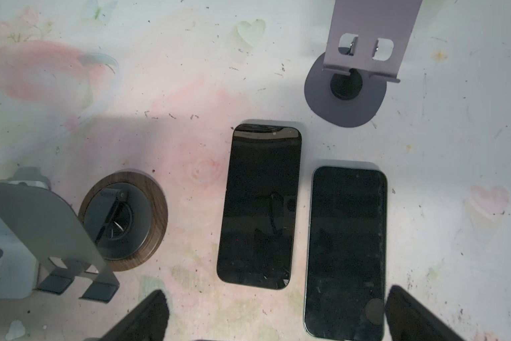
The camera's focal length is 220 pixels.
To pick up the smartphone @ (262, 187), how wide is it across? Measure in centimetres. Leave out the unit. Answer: 7.2
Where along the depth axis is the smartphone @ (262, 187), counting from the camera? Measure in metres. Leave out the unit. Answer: 0.227
